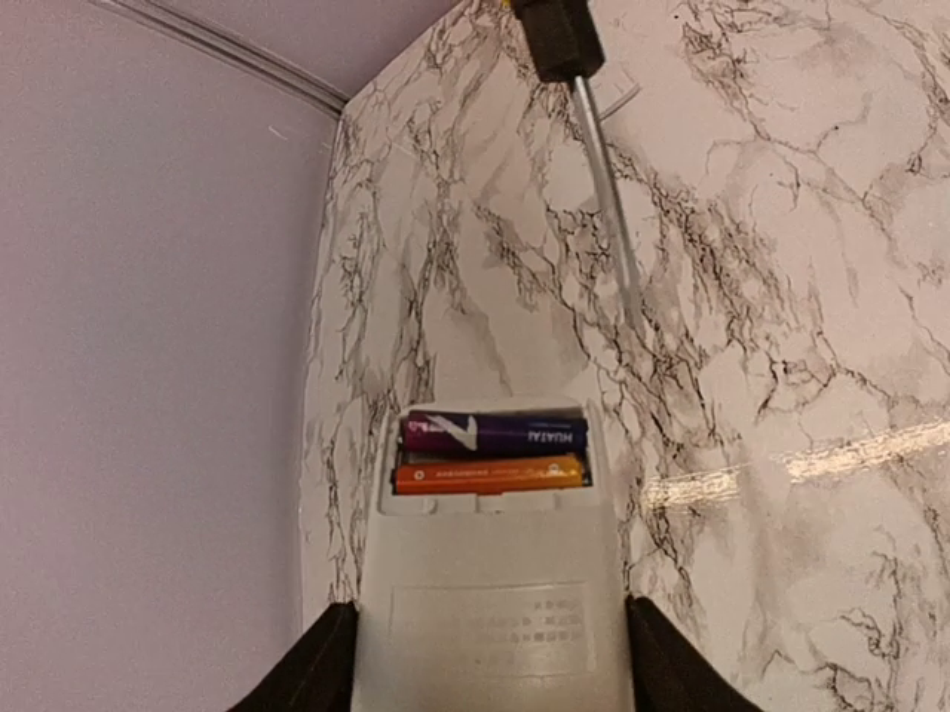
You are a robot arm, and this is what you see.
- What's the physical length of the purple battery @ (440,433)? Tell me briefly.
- Probably 4.4 cm.
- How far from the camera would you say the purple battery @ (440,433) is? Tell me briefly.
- About 11.9 cm.
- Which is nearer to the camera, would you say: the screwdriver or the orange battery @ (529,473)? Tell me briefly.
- Going with the screwdriver.
